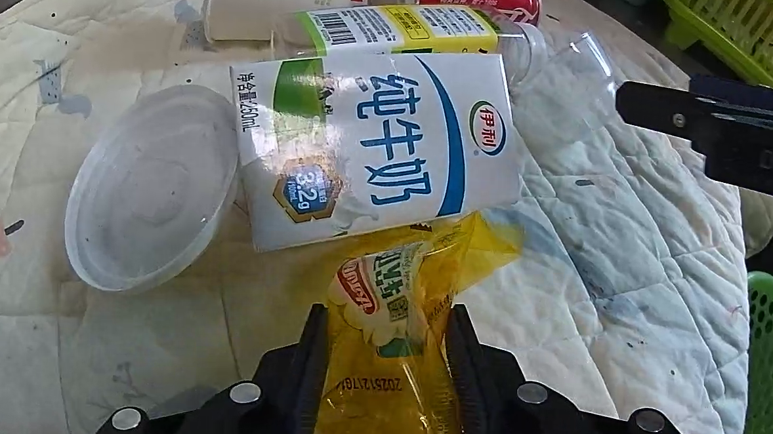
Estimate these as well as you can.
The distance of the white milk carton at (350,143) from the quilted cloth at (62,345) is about 14.4cm.
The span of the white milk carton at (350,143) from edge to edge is 6.1cm.
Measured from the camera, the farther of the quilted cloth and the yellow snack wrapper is the quilted cloth.
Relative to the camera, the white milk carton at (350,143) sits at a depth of 13.5cm.
